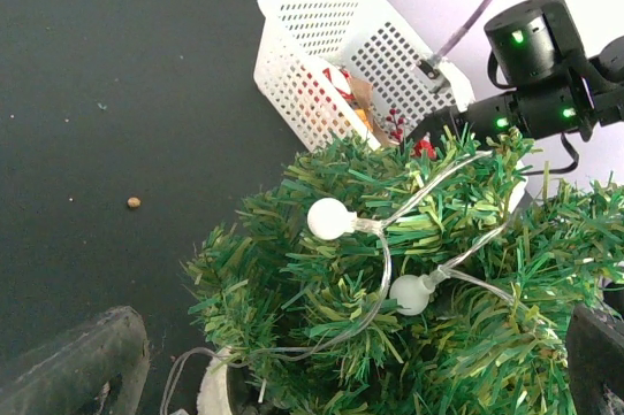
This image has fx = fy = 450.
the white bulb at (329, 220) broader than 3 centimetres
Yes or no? no
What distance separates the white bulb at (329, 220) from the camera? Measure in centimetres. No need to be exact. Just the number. 17
